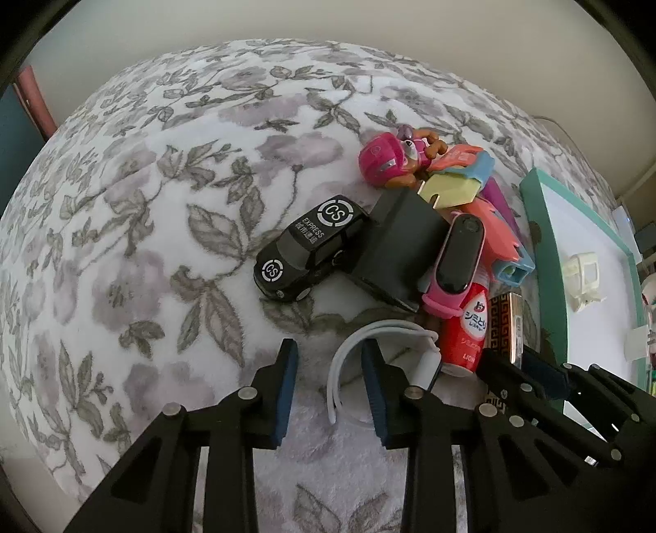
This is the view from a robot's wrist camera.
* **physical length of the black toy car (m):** 0.067
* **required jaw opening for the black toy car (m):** 0.033
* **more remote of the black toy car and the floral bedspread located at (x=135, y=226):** floral bedspread
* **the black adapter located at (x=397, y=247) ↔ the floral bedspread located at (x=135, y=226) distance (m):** 0.181
